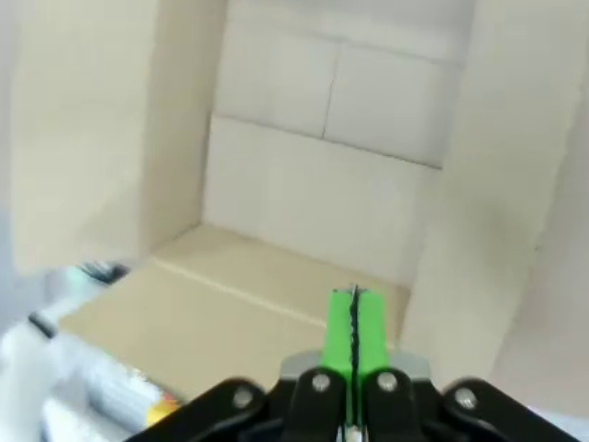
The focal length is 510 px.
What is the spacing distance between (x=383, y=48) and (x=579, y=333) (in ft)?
1.063

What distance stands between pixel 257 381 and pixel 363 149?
0.229m

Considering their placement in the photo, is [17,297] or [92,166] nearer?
[92,166]

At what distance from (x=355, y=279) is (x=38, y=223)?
0.295 meters

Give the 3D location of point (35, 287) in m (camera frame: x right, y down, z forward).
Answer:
(-1.183, 0.317, 2.100)

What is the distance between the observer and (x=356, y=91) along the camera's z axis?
44.3cm

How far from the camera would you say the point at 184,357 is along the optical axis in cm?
35.7

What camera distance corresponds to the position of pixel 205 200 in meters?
0.544

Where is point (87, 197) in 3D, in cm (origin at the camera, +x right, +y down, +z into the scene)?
(-17.9, -1.9, 41.3)

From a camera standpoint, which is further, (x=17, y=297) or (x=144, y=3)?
(x=17, y=297)

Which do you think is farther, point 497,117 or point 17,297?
point 17,297

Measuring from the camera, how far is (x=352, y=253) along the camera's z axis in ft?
1.611

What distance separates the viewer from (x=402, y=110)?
0.432 meters

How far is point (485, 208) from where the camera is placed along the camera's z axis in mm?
307

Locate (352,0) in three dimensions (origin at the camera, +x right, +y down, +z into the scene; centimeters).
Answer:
(5.0, -19.6, 42.0)

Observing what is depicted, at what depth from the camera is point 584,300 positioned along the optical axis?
40.8 cm

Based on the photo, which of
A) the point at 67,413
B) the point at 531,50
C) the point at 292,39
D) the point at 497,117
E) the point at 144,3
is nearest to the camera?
the point at 531,50

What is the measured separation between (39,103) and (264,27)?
0.732 feet

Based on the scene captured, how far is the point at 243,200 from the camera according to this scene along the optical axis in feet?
1.720

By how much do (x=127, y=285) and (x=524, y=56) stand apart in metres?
0.360

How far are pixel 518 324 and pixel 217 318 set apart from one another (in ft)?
0.908

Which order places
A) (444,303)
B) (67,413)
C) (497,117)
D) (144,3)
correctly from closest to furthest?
(497,117), (444,303), (144,3), (67,413)

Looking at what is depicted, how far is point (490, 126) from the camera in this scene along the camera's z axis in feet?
0.966
